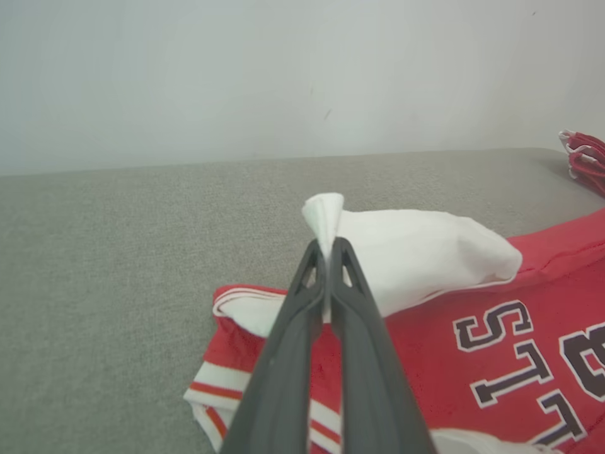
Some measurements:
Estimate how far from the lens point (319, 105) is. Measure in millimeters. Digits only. 508
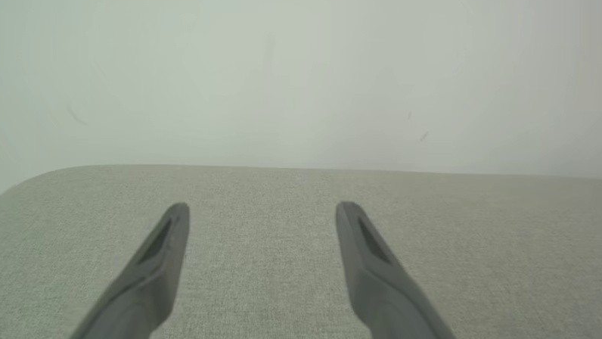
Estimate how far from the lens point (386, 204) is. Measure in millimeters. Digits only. 394
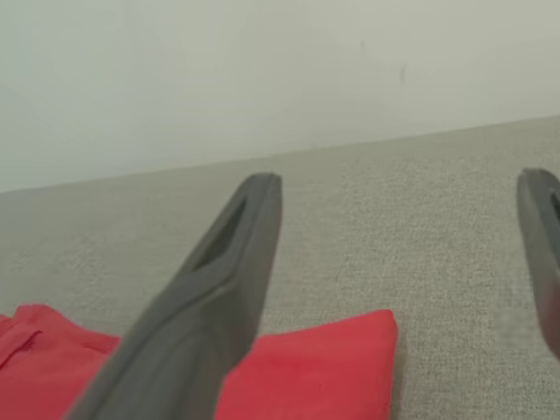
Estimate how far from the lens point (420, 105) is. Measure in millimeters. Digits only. 605
